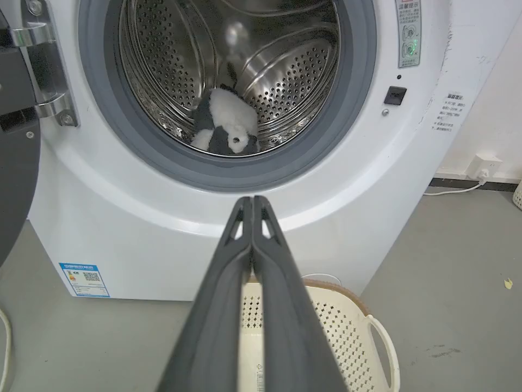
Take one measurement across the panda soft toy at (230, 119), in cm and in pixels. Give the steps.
Real span ≈ 14.0 cm
Opposite edges: (194, 119), (257, 119)
Apparent span = 257 - 194 = 63 px
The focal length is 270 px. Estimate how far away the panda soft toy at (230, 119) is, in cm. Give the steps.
Depth = focal length * real span / apparent span = 270 * 14.0 / 63 = 60.0 cm
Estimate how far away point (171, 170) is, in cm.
38.4
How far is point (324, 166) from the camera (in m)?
0.386
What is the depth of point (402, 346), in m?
0.550
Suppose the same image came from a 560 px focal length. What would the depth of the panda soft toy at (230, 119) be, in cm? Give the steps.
Depth = focal length * real span / apparent span = 560 * 14.0 / 63 = 124.4 cm
